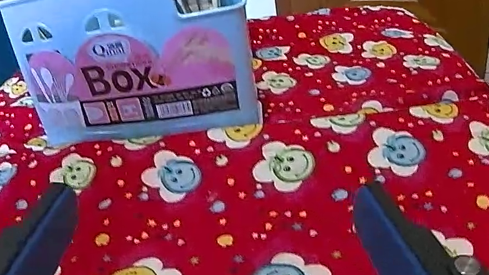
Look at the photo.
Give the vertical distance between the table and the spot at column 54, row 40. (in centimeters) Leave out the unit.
9.7
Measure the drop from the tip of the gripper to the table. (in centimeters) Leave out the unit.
7.3
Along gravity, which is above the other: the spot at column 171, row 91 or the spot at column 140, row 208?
spot at column 171, row 91
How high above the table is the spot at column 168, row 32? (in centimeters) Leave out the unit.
8.6
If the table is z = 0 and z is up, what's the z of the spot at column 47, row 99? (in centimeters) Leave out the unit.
4.9
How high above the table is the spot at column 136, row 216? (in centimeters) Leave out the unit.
0.0
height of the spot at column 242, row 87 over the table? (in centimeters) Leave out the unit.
3.4
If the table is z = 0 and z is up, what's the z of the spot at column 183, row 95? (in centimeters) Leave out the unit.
3.7
